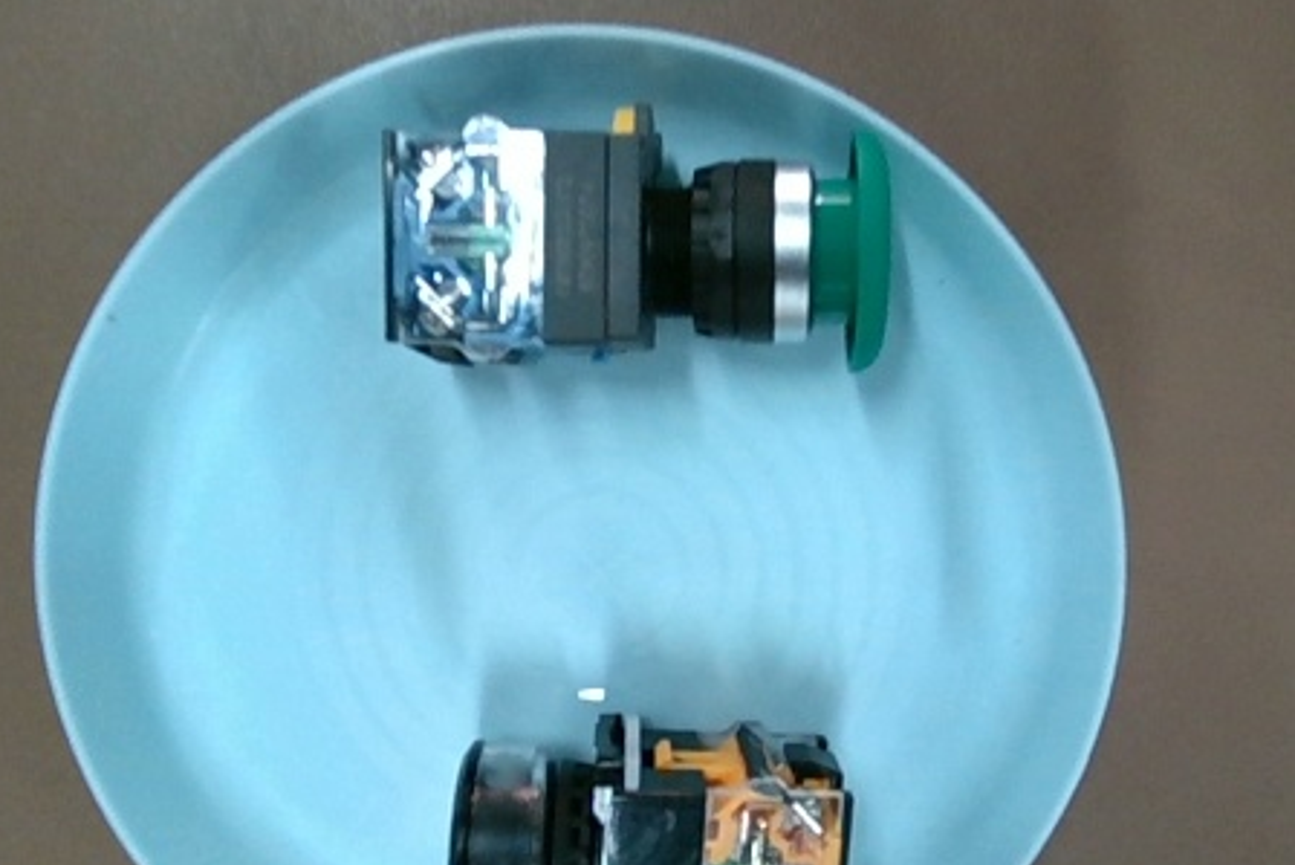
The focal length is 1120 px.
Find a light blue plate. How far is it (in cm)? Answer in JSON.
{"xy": [333, 559], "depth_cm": 20.5}
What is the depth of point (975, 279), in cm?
19.1
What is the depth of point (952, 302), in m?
0.195
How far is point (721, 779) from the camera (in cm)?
19.3
